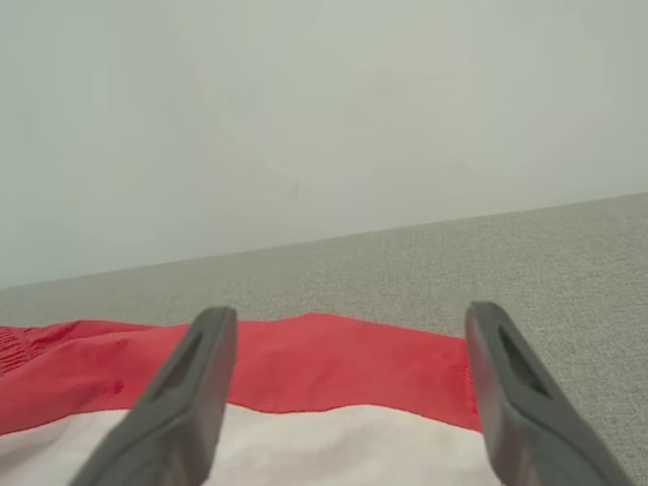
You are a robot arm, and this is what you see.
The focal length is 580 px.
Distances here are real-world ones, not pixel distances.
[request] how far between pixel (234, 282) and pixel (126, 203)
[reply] The estimated distance from pixel (126, 203) to pixel (234, 282) is 30.1 cm.
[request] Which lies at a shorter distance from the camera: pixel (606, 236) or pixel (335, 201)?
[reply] From the camera's viewpoint, the closer of pixel (606, 236) and pixel (335, 201) is pixel (606, 236).
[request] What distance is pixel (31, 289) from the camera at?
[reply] Looking through the camera, pixel (31, 289) is about 50.7 cm away.
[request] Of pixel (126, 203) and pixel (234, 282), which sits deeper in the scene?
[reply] Depth comparison of pixel (126, 203) and pixel (234, 282): the farther is pixel (126, 203).
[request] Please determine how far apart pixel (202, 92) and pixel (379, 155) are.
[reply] The distance separating pixel (202, 92) and pixel (379, 155) is roughly 19.3 cm.
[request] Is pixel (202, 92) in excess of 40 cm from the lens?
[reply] yes
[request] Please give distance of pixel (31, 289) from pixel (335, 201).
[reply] Measured point to point, pixel (31, 289) and pixel (335, 201) are 30.7 cm apart.
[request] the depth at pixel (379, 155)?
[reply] From the lens, pixel (379, 155) is about 61.7 cm away.
